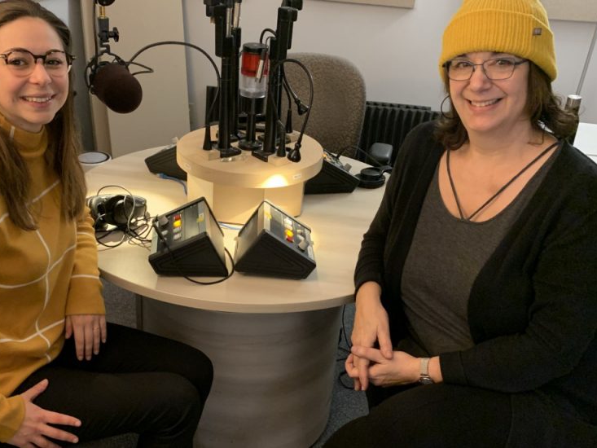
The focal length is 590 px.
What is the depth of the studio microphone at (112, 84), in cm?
143.6
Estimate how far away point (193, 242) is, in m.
1.37
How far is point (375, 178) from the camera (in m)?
1.93
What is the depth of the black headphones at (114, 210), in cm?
161.3
